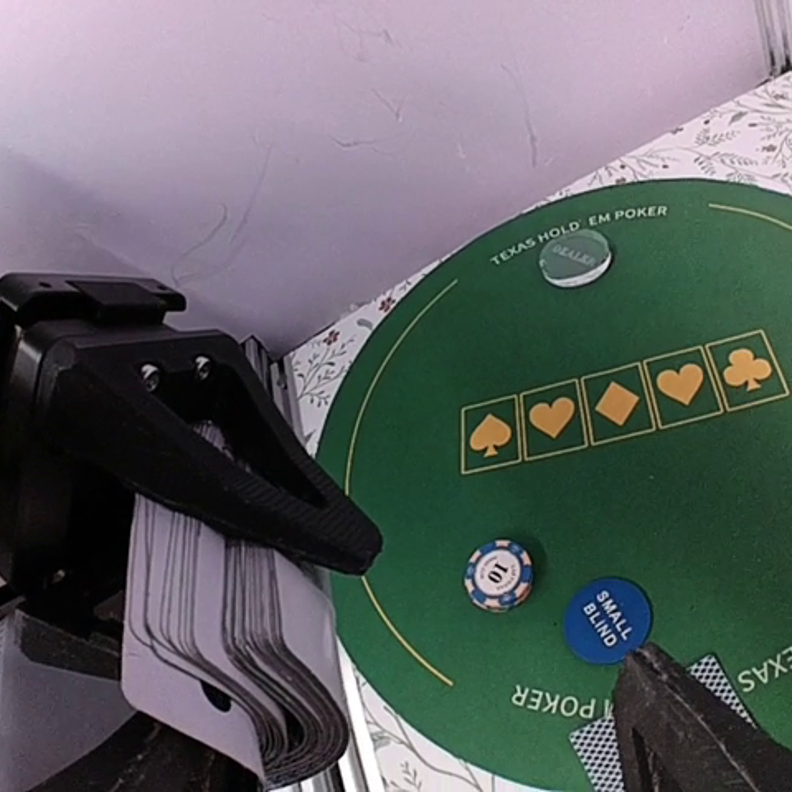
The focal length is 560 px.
Query: From the camera's point of view, which way should the gripper move to reach the blue disc, right or left?
Result: right
Query: A graduated filter darkens the photo progressively toward its top edge. Which of the blue disc or the single card located at (599, 754) gets darkened more?
Result: the blue disc
Query: If this photo were flipped horizontally, which side would the blue disc be on, left or right?
Result: left
